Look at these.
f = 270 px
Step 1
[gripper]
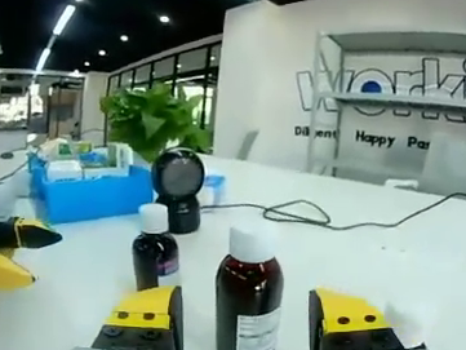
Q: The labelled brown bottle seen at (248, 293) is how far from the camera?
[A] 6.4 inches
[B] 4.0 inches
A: [A] 6.4 inches
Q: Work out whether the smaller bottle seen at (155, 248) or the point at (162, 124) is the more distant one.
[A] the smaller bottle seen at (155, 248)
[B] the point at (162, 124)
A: [B] the point at (162, 124)
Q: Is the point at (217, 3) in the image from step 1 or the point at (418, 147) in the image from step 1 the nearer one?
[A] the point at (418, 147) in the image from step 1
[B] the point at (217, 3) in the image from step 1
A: [A] the point at (418, 147) in the image from step 1
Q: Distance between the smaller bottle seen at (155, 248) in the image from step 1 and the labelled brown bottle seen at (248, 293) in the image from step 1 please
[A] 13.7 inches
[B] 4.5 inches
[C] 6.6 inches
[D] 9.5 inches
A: [B] 4.5 inches
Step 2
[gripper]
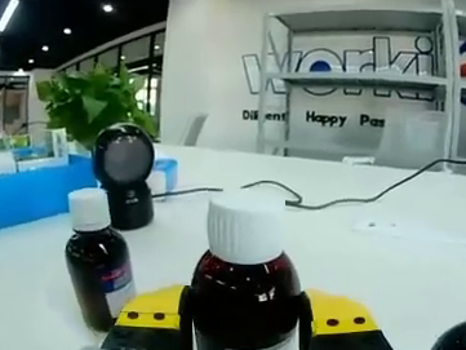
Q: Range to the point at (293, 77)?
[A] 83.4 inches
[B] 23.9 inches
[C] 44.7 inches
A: [A] 83.4 inches
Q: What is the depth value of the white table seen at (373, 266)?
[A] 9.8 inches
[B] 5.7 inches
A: [A] 9.8 inches
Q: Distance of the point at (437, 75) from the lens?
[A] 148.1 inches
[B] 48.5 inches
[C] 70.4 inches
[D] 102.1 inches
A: [C] 70.4 inches
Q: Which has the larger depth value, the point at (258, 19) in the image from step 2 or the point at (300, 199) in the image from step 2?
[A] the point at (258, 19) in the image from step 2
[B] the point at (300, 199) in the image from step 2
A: [A] the point at (258, 19) in the image from step 2
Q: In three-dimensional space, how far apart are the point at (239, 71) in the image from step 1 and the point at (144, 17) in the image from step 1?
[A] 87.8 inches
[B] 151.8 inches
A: [A] 87.8 inches
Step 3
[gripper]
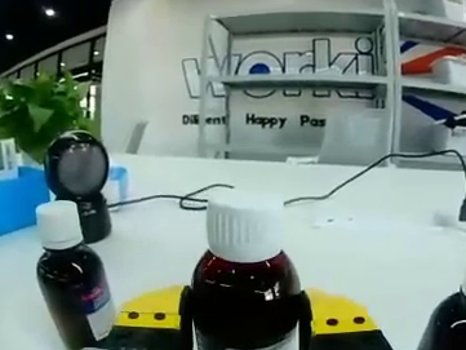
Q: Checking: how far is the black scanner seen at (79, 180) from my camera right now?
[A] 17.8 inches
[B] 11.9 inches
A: [B] 11.9 inches
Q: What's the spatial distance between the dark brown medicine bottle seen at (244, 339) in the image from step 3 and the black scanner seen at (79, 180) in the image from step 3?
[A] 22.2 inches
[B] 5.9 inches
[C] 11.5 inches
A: [C] 11.5 inches
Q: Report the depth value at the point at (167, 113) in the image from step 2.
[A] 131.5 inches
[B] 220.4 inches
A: [A] 131.5 inches
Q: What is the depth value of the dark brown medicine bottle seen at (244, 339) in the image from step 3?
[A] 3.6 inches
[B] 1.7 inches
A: [A] 3.6 inches
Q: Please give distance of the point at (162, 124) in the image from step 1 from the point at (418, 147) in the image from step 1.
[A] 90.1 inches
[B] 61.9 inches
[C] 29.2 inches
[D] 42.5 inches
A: [A] 90.1 inches
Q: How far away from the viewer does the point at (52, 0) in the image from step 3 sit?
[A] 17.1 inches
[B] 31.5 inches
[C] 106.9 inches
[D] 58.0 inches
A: [C] 106.9 inches
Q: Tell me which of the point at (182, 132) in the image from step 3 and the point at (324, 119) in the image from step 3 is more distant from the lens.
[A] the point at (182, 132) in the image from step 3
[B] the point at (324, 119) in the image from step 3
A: [A] the point at (182, 132) in the image from step 3
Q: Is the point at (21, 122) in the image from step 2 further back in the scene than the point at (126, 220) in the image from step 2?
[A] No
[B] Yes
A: [B] Yes
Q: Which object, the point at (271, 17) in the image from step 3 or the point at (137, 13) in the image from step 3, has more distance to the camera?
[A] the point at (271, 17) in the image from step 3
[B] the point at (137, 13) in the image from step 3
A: [B] the point at (137, 13) in the image from step 3
